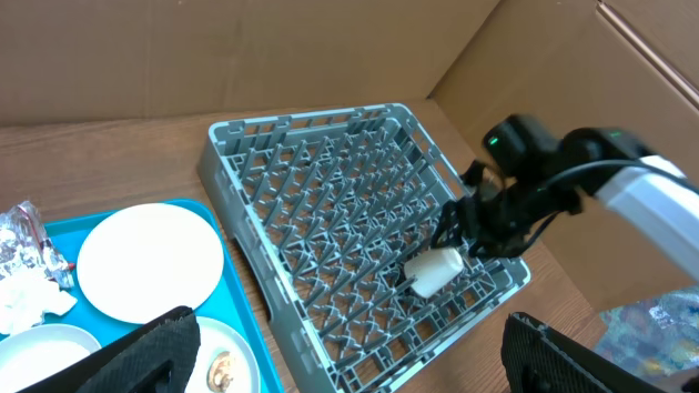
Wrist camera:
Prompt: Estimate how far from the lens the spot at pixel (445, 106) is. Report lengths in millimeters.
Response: 1130

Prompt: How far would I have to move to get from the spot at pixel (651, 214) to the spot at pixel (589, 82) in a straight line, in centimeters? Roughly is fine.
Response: 62

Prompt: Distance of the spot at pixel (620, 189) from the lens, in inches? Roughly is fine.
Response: 14

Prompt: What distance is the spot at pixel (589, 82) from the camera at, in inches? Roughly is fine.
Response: 32

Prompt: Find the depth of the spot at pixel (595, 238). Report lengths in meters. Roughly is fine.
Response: 0.88

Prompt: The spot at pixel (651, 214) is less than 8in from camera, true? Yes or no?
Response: no

